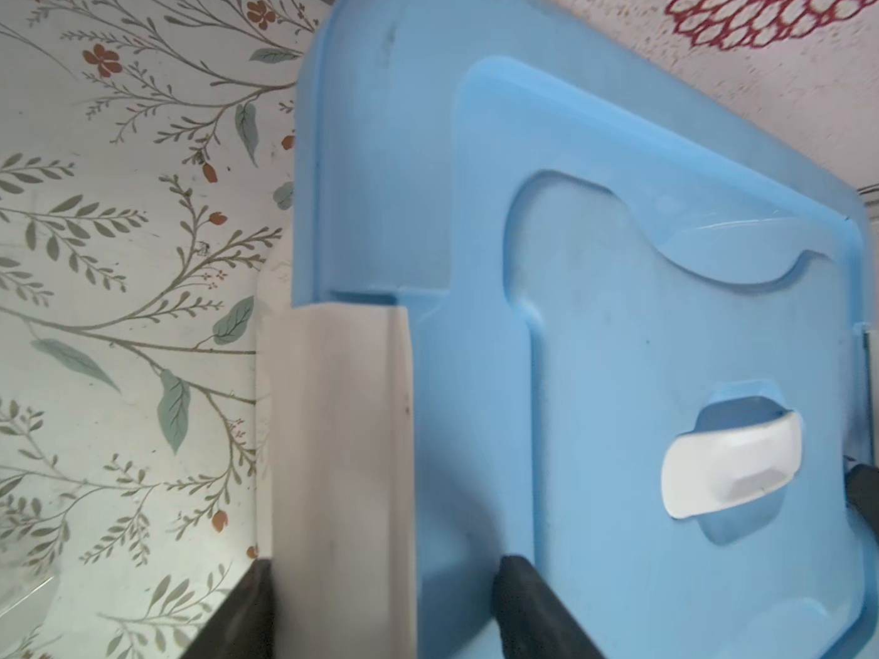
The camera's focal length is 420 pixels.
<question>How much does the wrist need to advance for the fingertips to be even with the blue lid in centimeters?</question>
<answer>6.0 cm</answer>
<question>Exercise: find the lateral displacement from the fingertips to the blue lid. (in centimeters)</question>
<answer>right: 6.9 cm</answer>
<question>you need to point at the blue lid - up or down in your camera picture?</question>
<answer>up</answer>
